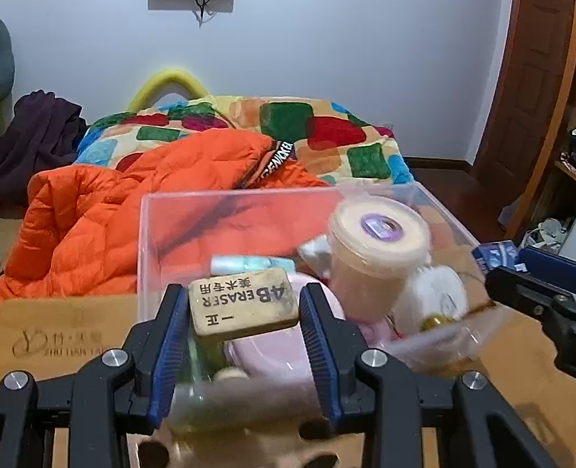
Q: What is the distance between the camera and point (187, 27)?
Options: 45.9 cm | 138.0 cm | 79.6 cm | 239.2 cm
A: 138.0 cm
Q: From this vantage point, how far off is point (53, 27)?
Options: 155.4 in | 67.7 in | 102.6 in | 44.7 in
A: 44.7 in
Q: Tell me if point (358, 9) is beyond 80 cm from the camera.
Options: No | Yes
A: Yes
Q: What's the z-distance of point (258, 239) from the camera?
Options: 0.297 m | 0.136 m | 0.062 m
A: 0.297 m
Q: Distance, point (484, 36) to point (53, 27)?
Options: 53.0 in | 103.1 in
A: 103.1 in
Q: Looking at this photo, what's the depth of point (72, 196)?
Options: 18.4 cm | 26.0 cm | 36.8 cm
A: 36.8 cm
